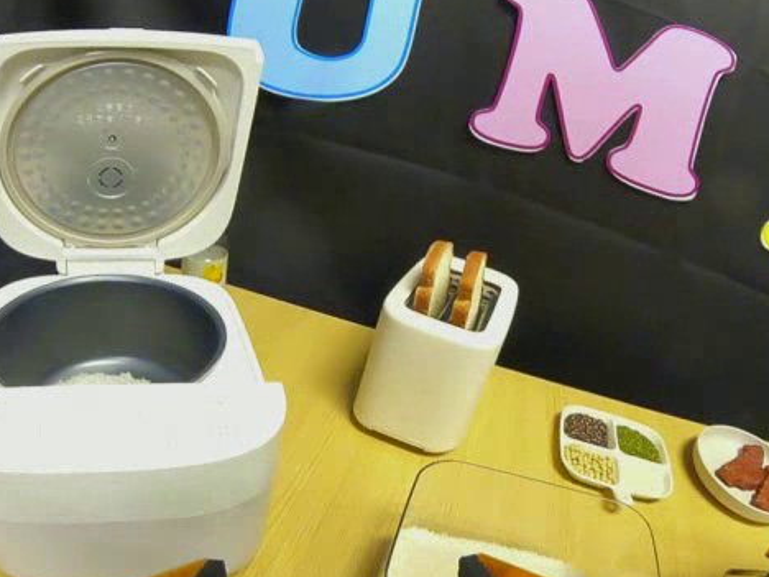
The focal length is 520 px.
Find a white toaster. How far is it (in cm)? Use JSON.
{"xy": [434, 360], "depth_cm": 48.4}
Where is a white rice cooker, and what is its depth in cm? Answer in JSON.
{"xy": [97, 467], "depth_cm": 23.1}
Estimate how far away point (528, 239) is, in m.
0.712
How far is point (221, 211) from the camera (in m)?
0.481
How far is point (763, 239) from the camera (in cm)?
59.6
